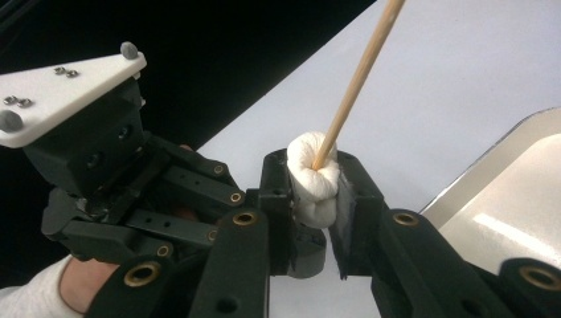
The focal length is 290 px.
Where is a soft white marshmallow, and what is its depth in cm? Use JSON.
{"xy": [314, 182], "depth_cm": 8.7}
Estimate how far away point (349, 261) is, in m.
0.080
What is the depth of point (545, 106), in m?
0.206
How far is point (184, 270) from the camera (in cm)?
6.1
